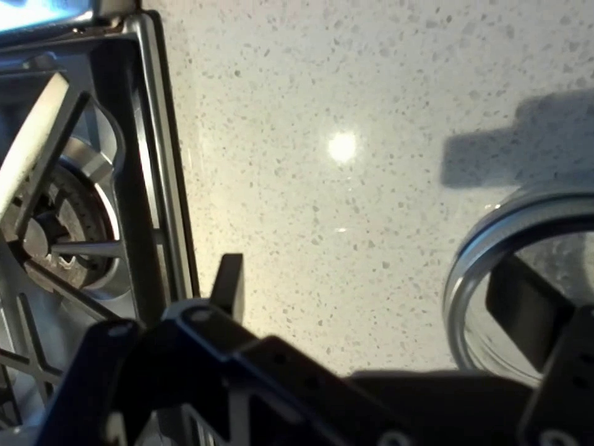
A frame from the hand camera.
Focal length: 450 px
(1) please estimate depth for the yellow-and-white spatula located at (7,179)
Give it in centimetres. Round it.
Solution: 31 centimetres
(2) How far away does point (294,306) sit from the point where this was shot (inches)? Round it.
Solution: 11 inches
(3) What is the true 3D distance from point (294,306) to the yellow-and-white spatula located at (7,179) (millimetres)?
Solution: 221 millimetres
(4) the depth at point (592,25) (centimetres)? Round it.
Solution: 18 centimetres
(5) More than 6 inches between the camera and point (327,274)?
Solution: yes
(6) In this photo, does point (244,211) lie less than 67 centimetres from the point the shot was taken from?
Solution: yes
